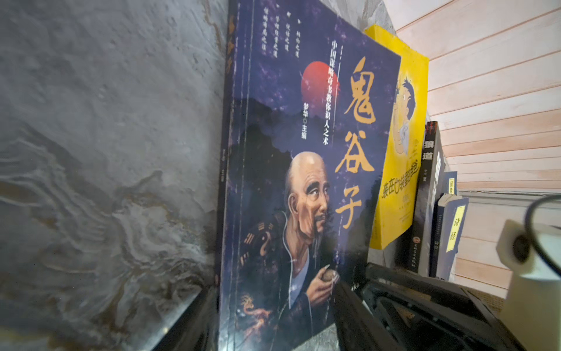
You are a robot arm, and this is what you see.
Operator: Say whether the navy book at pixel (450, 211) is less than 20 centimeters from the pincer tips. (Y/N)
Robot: N
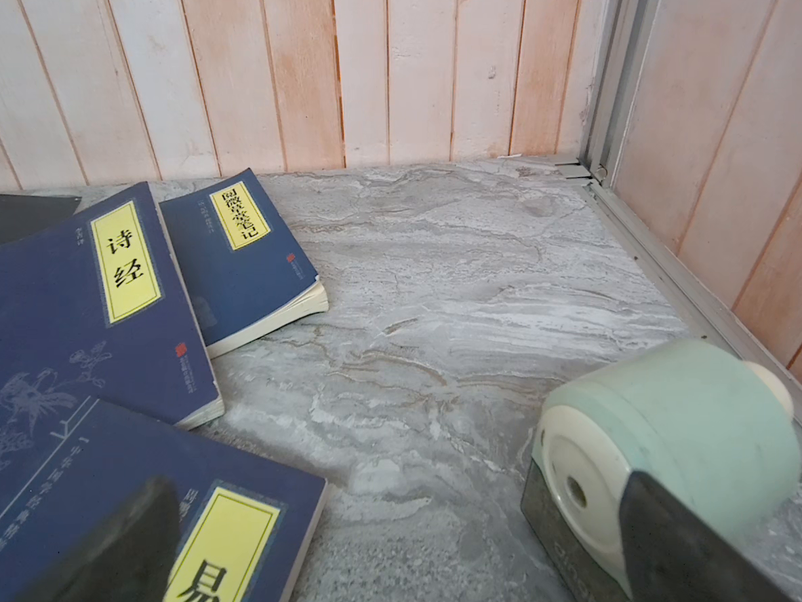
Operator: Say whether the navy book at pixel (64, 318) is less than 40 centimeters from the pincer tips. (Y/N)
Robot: Y
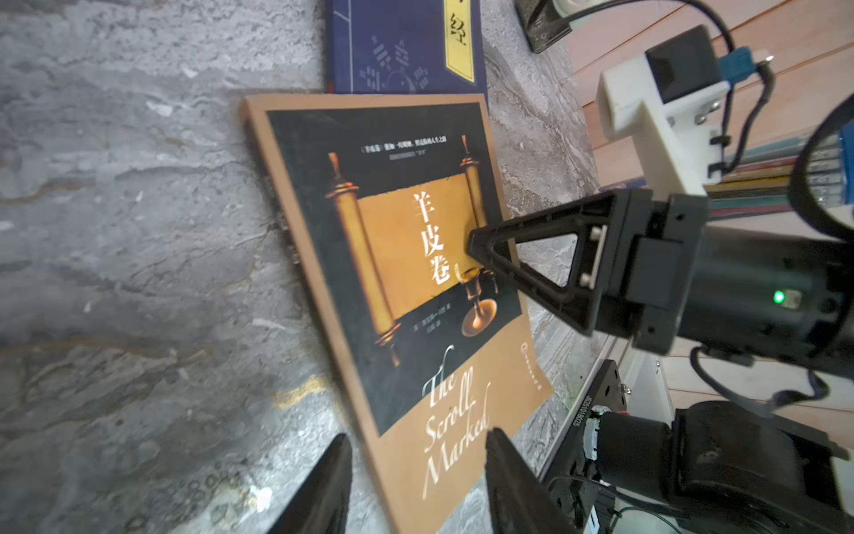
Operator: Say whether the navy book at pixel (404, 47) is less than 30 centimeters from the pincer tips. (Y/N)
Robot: Y
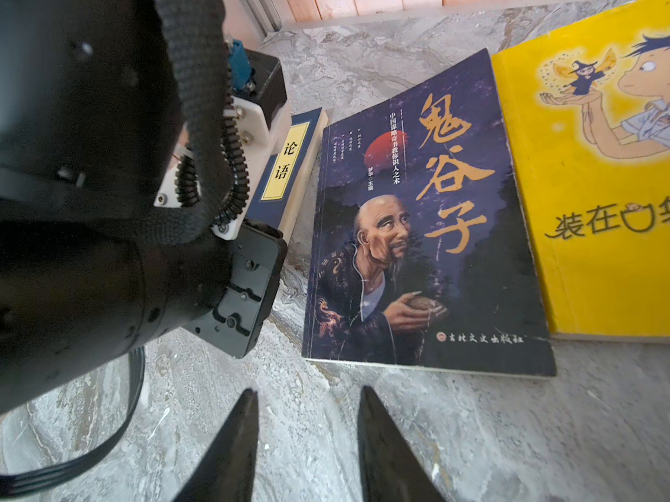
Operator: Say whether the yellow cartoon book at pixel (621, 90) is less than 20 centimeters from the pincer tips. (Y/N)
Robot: N
